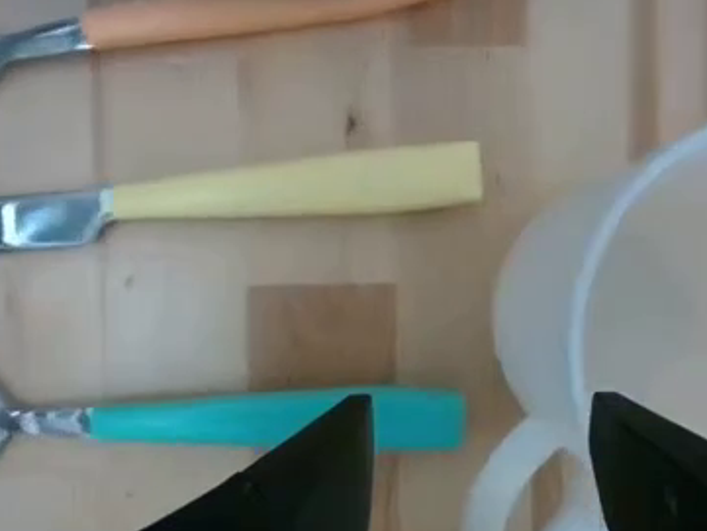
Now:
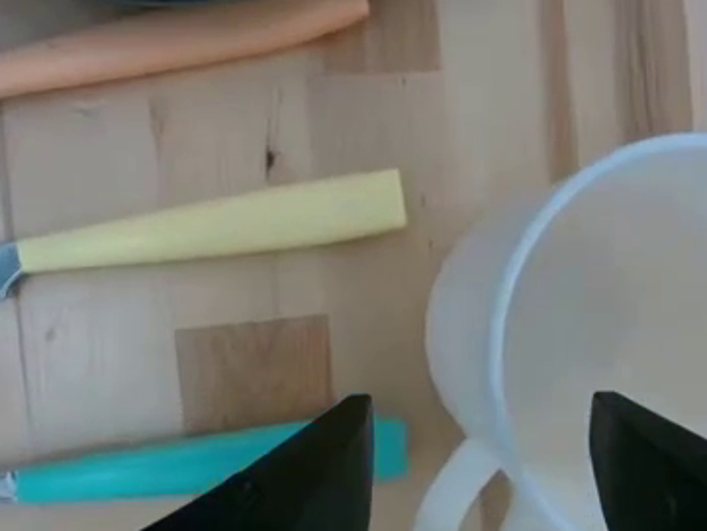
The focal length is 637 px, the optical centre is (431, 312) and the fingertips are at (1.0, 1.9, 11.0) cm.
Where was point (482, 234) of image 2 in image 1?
[557, 212]
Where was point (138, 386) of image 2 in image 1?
[206, 339]
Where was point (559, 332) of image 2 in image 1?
[630, 318]
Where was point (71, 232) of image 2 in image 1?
[155, 183]
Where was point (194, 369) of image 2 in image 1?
[263, 327]
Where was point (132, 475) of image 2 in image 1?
[196, 423]
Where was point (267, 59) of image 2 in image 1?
[356, 25]
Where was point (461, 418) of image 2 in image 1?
[522, 396]
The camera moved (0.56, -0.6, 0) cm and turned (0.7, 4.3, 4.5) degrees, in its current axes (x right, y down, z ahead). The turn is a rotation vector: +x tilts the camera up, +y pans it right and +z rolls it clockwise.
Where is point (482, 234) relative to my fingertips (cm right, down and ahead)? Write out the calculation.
Match in image 1: (557, 212)
Lens distortion: small
Corrected for the turn = (557, 212) rotated by (-0.7, -4.3, -4.5) degrees = (500, 213)
Parallax in y = 213 - 234 = -21 px
Pixels from centre = 213 - 312 = -99 px
Depth = (focal length * move down - pixels from centre * move ahead) / parallax = (637 * (-0.6) - (-99) * 0) / (-21) = (-382.2 - 0) / (-21) = -382.2 / (-21) = 18.2 cm
Right of the camera = (x - centre x) * depth / focal length = (482 - 431) * 18.2 / 637 = 1.5 cm
Down from the camera = (y - centre y) * depth / focal length = (234 - 312) * 18.2 / 637 = -2.2 cm
From the fingertips = (right, down, depth) - fingertips = (1.5, -2.2, 18.2) - (1.0, 1.9, 11.0) = (0.5, -4.1, 7.2) cm
Between the fingers? no
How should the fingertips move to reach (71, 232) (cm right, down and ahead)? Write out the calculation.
Match in image 1: (155, 183)
Lens distortion: small
Corrected for the turn = (155, 183) rotated by (-0.7, -4.3, -4.5) degrees = (87, 211)
Parallax in y = 211 - 232 = -21 px
Pixels from centre = 211 - 312 = -101 px
Depth = (focal length * move down - pixels from centre * move ahead) / parallax = (637 * (-0.6) - (-101) * 0) / (-21) = (-382.2 - 0) / (-21) = -382.2 / (-21) = 18.2 cm
Right of the camera = (x - centre x) * depth / focal length = (71 - 431) * 18.2 / 637 = -10.3 cm
Down from the camera = (y - centre y) * depth / focal length = (232 - 312) * 18.2 / 637 = -2.3 cm
From the fingertips = (right, down, depth) - fingertips = (-10.3, -2.3, 18.2) - (1.0, 1.9, 11.0) = (-11.3, -4.2, 7.2) cm
Between the fingers? no
